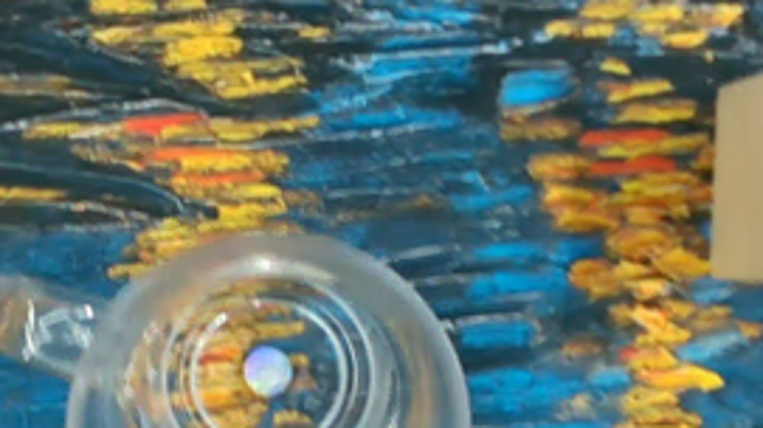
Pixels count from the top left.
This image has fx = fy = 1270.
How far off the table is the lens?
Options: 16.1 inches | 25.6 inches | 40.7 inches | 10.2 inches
16.1 inches

